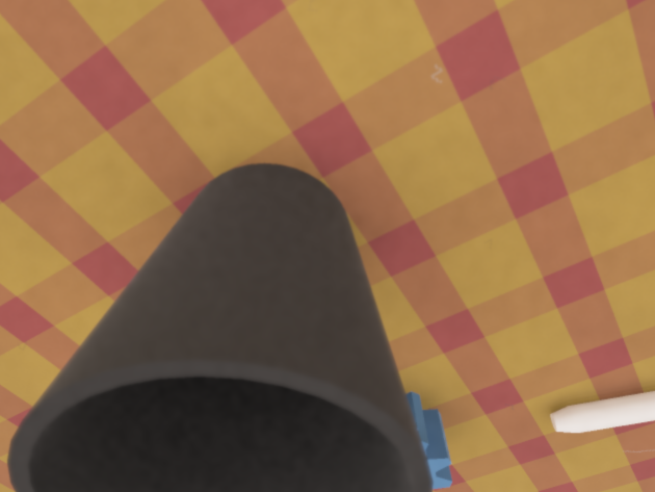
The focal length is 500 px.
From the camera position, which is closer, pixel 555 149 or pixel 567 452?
pixel 555 149

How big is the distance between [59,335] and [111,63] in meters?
0.096

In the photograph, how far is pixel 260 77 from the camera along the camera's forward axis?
0.118 metres

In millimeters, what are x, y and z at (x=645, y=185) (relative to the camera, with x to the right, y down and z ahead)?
(86, -16, 135)

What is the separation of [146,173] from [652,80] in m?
0.128

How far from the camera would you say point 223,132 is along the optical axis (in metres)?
0.126

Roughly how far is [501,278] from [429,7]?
0.082 meters

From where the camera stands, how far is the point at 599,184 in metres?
0.135

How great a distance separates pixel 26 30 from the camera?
112mm

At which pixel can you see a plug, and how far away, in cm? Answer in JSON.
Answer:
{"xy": [608, 413], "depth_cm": 17.9}

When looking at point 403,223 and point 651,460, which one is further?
point 651,460

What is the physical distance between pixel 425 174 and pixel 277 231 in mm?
54

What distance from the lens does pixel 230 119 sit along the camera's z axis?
124mm

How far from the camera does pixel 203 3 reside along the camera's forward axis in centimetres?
10.9

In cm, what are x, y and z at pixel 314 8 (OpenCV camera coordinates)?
(-0.3, -5.2, 11.0)

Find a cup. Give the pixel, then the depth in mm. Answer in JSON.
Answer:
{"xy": [238, 315], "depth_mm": 71}

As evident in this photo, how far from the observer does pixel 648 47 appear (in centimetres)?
11.4

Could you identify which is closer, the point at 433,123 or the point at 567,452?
the point at 433,123

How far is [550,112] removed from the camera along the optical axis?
0.123 meters
